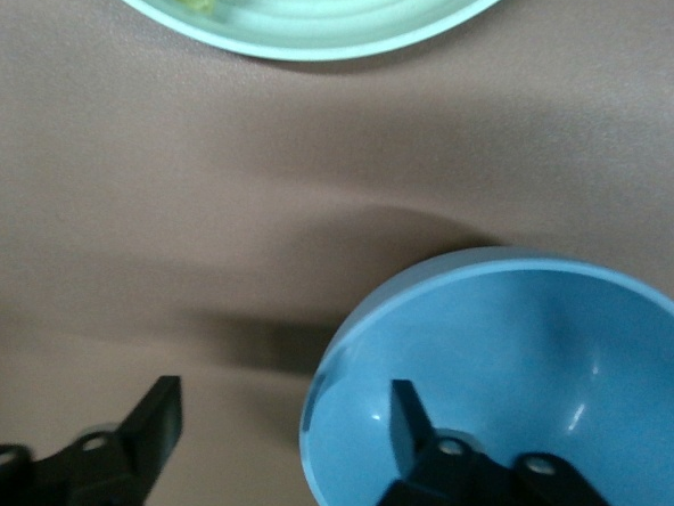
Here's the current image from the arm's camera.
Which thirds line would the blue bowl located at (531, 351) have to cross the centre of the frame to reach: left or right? Left
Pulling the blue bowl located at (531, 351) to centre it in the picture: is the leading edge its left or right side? Left
